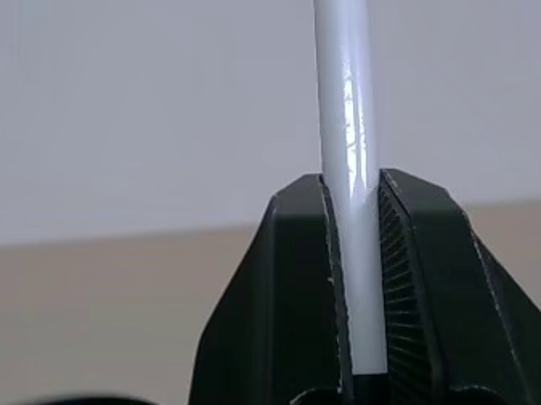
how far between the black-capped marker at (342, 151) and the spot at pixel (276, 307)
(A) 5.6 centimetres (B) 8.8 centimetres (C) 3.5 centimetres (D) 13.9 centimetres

C

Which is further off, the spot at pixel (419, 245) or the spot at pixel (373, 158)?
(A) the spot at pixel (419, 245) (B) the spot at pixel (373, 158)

B

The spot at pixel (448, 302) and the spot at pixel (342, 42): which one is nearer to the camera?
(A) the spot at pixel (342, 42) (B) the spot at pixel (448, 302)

B

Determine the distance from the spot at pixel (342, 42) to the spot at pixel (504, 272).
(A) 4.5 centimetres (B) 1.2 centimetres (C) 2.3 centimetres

A

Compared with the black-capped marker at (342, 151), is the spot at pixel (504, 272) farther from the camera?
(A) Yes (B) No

B

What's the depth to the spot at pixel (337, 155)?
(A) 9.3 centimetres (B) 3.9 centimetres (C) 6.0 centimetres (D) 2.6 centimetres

A

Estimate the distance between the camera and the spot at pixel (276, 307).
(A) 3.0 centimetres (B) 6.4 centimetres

B

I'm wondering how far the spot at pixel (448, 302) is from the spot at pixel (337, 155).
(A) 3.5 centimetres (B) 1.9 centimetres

A

